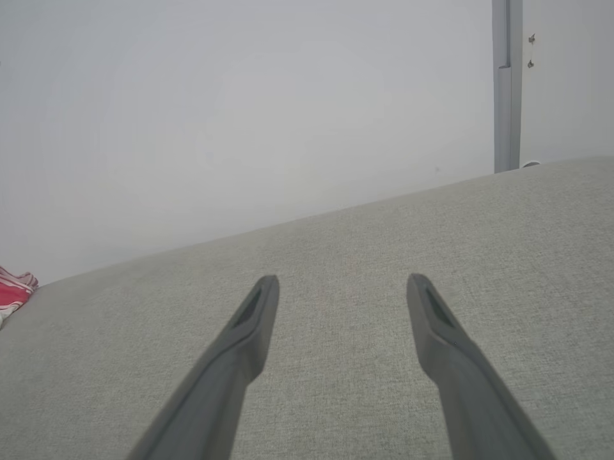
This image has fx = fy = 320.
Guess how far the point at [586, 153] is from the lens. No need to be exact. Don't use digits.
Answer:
twenty-one inches
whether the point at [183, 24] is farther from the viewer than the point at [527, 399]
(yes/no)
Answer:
yes
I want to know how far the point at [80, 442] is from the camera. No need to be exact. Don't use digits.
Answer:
ten inches
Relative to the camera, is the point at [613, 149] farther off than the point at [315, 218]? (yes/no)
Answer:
yes
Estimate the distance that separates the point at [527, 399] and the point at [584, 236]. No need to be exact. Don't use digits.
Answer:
seven inches
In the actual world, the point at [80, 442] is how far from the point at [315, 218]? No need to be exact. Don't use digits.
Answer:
thirteen inches
